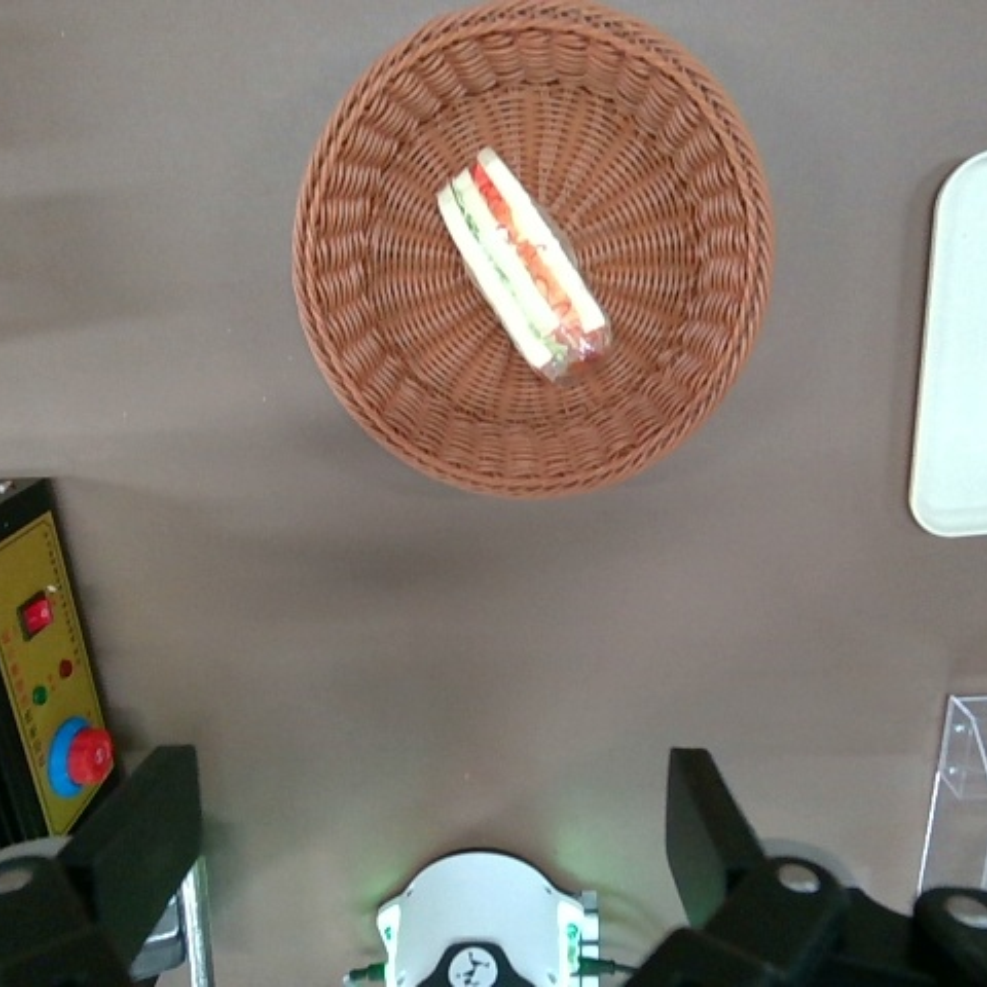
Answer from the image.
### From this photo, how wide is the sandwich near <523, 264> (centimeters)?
5.1

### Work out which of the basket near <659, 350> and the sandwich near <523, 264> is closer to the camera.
sandwich

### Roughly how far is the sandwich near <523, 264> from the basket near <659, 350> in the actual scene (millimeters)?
142

